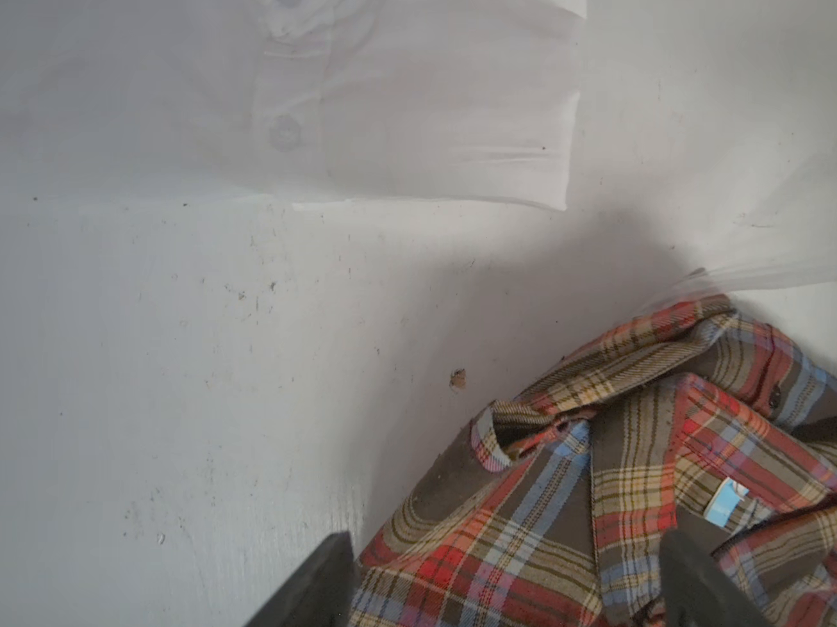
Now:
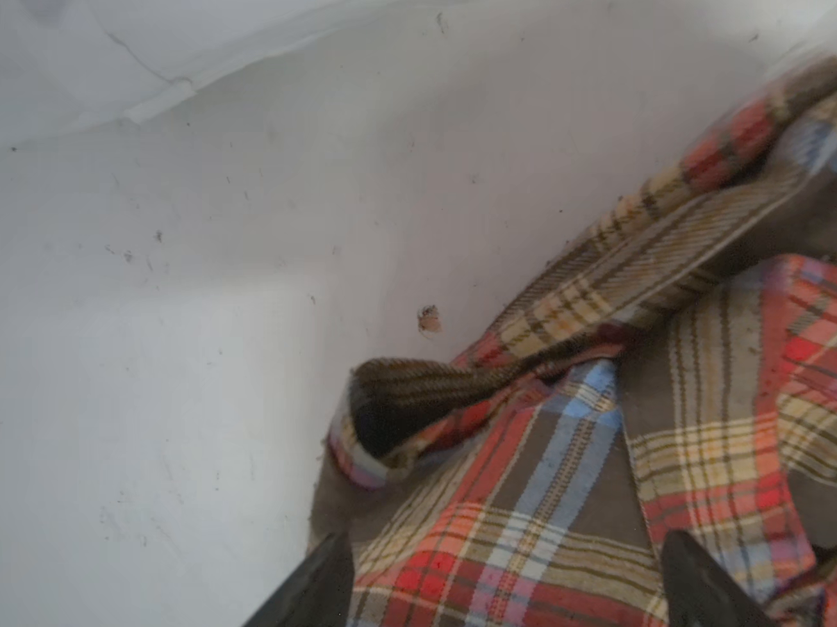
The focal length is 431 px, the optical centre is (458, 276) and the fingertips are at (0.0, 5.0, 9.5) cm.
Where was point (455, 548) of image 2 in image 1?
[465, 545]
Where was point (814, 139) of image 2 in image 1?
[712, 331]
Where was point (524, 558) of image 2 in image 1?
[510, 558]
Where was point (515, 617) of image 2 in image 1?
[497, 604]
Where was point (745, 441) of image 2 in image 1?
[656, 480]
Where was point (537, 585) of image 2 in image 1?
[515, 579]
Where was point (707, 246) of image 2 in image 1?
[663, 368]
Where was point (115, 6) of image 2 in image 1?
[333, 156]
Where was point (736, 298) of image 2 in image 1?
[663, 392]
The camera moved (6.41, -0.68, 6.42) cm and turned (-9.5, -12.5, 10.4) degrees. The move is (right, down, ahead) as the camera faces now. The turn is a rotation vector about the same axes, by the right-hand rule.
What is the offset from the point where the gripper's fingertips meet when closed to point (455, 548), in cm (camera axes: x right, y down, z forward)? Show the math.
Same point in image 1: (465, 545)
Lens distortion: small
Without the rotation = (465, 545) rotated by (9.5, 12.5, -10.4) degrees = (597, 449)
Disparity in x = 597 - 455 = 142 px
Pixels from centre = 597 - 458 = 139 px
Depth = (focal length × move right - pixels from centre × move ahead) / disparity = (431 × 6.41 - 139 × 6.42) / 142 = (2762.71 - 892.38) / 142 = 1870.33 / 142 = 13.2 cm
Right of the camera ≈ -0.1 cm
Down from the camera ≈ 7.8 cm
Offset = (right, down, depth) - fingertips = (-0.1, 7.8, 13.2) - (0.0, 5.0, 9.5) = (-0.1, 2.8, 3.7) cm
Between the fingers? no
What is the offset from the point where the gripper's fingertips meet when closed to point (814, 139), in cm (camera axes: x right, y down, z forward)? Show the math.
Same point in image 1: (712, 331)
Lens distortion: small, but non-square pixels can throw off triangulation
Depth by eye ≈ 10.3 cm
Right of the camera ≈ 8.5 cm
Down from the camera ≈ -3.1 cm
Offset = (right, down, depth) - fingertips = (8.5, -3.1, 10.3) - (0.0, 5.0, 9.5) = (8.5, -8.1, 0.8) cm
Between the fingers? no
